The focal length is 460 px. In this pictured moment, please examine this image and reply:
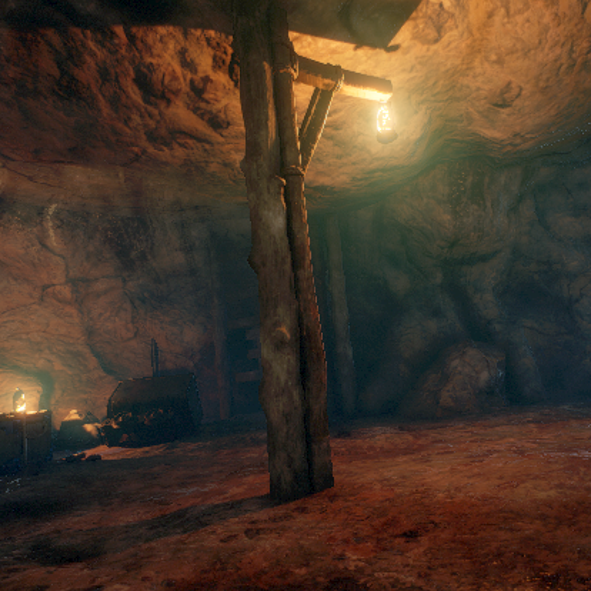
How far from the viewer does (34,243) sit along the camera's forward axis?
10.8 meters

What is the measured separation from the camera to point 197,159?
7183mm

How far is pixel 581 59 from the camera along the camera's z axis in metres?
5.76

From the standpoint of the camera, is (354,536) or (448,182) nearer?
(354,536)

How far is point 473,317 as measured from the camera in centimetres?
1010

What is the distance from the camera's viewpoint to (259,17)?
458cm

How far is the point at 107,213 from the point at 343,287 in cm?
592

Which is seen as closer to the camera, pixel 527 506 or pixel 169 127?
pixel 527 506

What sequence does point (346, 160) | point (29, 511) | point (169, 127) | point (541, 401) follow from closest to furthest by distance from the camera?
point (29, 511), point (169, 127), point (346, 160), point (541, 401)

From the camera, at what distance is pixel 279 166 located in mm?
4394

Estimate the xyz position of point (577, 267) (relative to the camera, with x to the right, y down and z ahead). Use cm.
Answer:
(623, -60, 959)

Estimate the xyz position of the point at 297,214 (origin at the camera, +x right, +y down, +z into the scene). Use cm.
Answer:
(4, -74, 434)

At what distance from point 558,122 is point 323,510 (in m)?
6.74

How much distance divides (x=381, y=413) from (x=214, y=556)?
7.05m

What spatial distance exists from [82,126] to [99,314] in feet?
23.2

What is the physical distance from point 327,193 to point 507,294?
519 centimetres

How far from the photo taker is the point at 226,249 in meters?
12.4

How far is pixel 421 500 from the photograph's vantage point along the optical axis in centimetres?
319

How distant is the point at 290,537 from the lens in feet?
9.33

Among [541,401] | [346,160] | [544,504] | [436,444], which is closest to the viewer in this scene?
[544,504]

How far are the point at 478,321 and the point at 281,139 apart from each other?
729cm

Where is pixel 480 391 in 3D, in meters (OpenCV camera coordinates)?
(3.44, 1.80, 8.09)

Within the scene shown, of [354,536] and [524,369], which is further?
[524,369]
